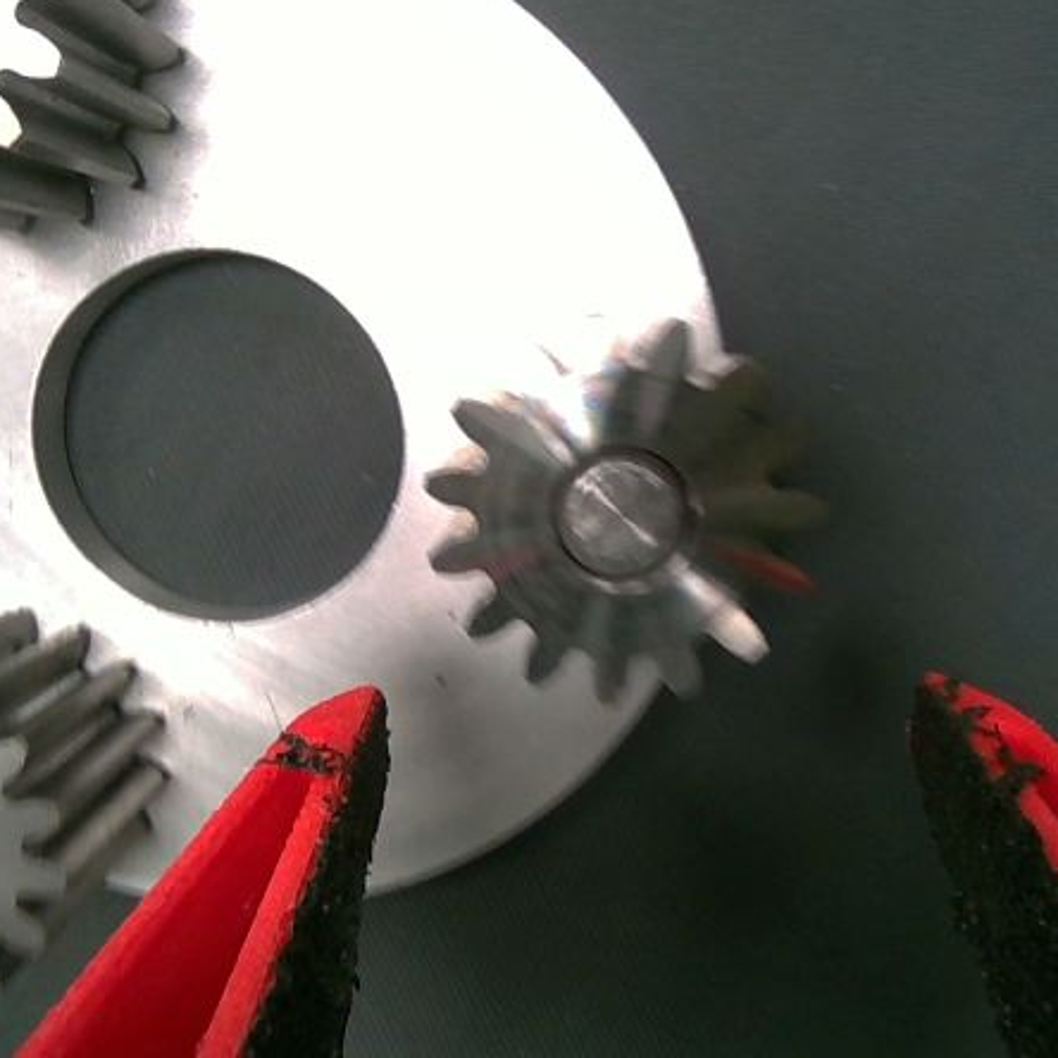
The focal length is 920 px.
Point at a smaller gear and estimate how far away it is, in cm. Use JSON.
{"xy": [623, 511], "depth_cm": 9.5}
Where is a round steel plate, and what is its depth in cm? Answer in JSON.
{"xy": [515, 201], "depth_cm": 11.5}
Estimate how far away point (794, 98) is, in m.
0.118
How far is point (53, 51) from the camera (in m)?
0.089
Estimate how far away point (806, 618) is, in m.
0.130
